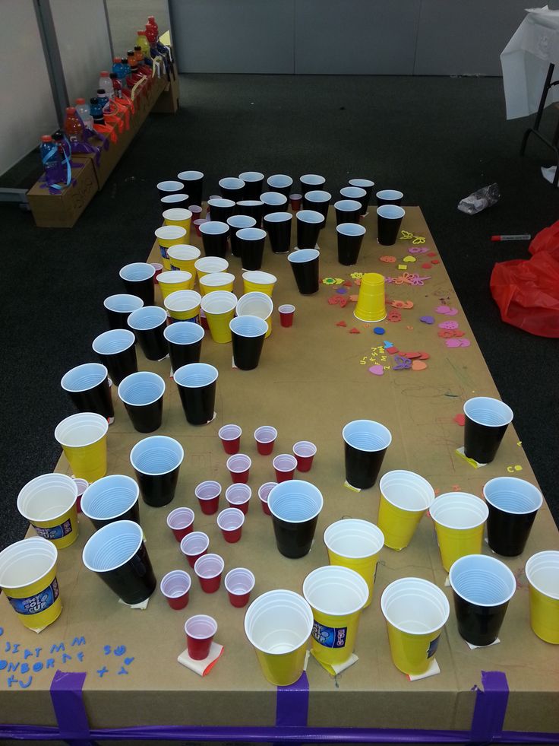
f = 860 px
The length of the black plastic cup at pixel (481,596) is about 11.1 centimeters.
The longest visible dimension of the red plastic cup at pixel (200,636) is 5.6 centimeters.
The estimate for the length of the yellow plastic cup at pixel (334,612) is 13.1 centimeters.
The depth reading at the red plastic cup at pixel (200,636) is 103.3 centimeters.
